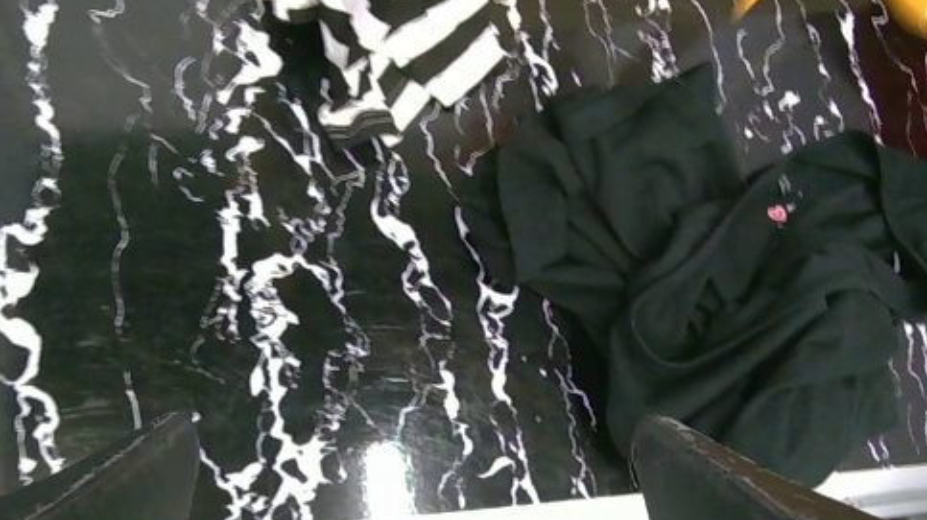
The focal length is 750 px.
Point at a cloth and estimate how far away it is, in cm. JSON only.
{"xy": [743, 307], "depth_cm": 45.5}
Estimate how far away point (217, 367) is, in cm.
42.4
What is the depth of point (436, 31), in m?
0.484
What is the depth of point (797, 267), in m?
0.452
